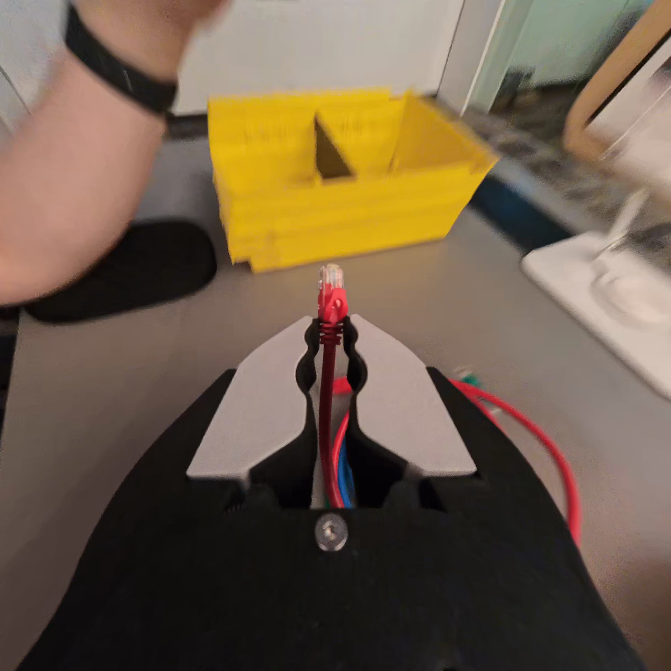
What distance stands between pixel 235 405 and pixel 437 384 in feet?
0.20

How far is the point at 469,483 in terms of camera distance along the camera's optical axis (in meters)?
0.06

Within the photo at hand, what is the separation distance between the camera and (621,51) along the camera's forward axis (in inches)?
9.88

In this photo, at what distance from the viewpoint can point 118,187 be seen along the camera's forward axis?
0.22 metres

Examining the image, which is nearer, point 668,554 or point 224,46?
point 668,554

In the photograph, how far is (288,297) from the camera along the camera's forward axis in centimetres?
31.7

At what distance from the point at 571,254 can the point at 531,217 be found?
9.0cm

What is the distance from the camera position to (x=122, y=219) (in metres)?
0.25

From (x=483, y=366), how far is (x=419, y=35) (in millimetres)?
3424

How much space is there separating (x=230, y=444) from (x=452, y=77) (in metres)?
3.78

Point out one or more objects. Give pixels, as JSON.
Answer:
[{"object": "cord plug", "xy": [331, 290]}]

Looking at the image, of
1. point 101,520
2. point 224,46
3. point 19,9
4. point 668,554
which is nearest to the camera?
point 101,520

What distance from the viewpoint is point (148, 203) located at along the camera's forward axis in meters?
0.39

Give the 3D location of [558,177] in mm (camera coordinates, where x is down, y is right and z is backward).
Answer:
(-1178, 1669, -2102)

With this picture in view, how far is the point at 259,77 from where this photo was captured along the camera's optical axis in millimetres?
2181

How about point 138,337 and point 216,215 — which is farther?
point 216,215

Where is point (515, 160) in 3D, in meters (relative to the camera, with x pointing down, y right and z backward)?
(-1.379, 1.417, -2.219)

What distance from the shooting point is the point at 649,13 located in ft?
0.77
